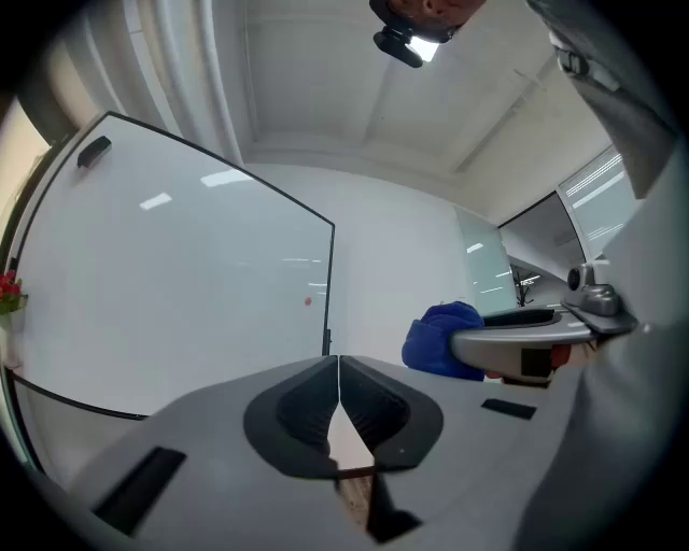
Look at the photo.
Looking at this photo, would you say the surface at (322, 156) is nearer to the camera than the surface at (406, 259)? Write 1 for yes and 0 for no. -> 0
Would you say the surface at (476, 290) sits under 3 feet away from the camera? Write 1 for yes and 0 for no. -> 0
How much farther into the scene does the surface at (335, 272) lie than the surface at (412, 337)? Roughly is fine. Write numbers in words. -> three feet
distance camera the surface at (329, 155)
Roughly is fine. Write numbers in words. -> five feet
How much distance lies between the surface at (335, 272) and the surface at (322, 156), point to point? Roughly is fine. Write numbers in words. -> five feet
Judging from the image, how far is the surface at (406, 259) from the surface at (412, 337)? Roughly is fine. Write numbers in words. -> four feet
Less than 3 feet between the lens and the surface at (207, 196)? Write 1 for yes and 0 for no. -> 1
